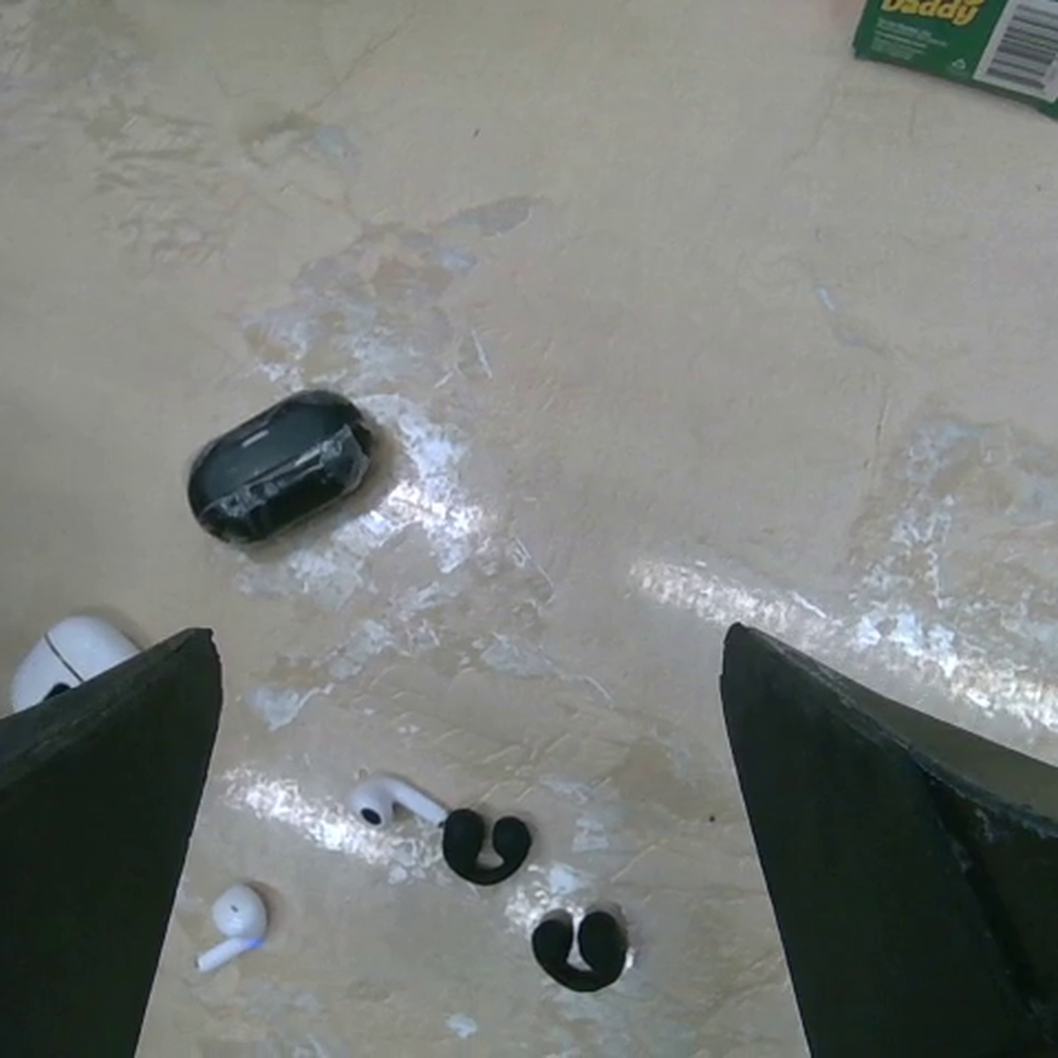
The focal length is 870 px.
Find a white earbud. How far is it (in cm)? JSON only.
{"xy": [241, 913], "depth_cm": 27.2}
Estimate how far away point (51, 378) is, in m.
0.342
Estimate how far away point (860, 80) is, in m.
0.289
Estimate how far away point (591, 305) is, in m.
0.296
